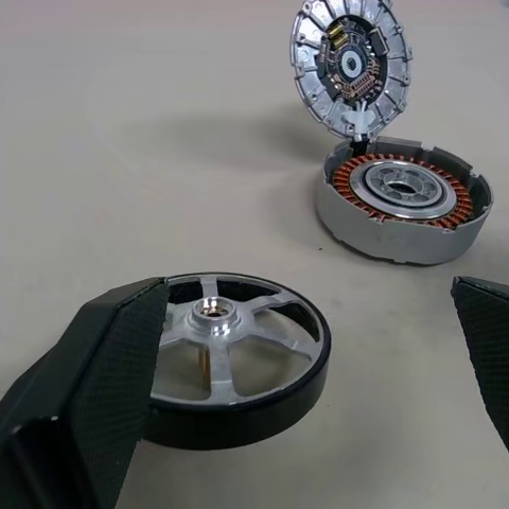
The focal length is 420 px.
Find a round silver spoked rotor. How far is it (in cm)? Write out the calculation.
Location: (400, 188)
Endpoints: (353, 190), (454, 190)
Apparent span = 454 - 353 = 101 px
True span: about 5.7 cm
Distance = focal length * true span / apparent span = 420 * 5.7 / 101 = 23.7 cm
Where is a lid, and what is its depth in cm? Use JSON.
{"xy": [351, 53], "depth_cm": 25.1}
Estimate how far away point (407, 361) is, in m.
0.166
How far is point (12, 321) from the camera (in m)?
0.164
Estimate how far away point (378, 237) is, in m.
0.205
